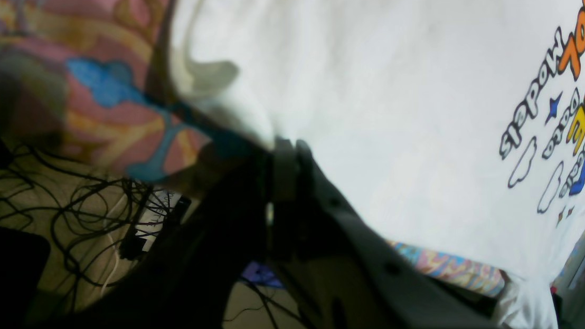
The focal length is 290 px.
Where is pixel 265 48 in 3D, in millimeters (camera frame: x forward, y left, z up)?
(118, 11, 47)

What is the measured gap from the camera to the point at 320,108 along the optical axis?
0.450 feet

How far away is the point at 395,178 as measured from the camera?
173mm

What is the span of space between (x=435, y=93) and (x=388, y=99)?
0.130 feet

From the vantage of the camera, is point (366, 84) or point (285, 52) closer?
point (285, 52)

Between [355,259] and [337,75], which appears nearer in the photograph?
[355,259]

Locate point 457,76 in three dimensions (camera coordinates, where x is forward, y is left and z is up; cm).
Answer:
(18.5, -10.3, 5.5)

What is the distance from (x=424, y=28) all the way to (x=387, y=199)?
0.321ft

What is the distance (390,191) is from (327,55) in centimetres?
8.8

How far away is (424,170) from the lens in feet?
0.609

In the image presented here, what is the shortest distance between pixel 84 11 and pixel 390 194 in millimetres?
166

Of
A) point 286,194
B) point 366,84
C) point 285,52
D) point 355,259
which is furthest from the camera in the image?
point 366,84

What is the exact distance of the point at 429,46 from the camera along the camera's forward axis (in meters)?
0.169

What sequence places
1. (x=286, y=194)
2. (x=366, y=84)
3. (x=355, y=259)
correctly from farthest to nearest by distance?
(x=366, y=84) → (x=286, y=194) → (x=355, y=259)

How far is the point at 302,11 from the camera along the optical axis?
120 millimetres

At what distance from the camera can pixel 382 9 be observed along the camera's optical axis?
0.468 ft

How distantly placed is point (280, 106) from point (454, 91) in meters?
0.124

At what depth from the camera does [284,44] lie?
12.1cm

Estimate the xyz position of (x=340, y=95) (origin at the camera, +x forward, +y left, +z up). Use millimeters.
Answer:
(142, -23, 33)

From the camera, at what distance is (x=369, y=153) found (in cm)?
16.0

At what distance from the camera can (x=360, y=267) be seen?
65mm

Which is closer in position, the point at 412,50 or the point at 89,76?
the point at 89,76

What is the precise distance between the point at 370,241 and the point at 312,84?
0.273 feet
